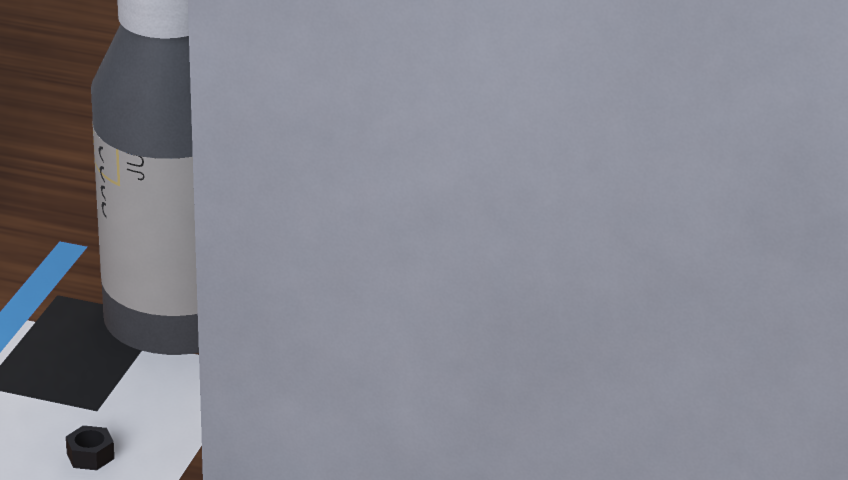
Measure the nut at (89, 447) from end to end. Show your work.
Actual size ≈ 1.4 cm
Opposite edges: (66, 449), (113, 446)
Apparent size = √((113 − 66)² + (449 − 446)²) = 47 px
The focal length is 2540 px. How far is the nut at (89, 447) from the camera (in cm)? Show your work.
Distance = focal length × actual size ÷ apparent size = 2540 × 1.4 ÷ 47 = 75.7 cm
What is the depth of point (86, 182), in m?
0.902
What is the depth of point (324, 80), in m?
0.613
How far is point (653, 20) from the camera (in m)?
0.571
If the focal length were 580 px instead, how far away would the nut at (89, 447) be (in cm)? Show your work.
Distance = focal length × actual size ÷ apparent size = 580 × 1.4 ÷ 47 = 17.3 cm
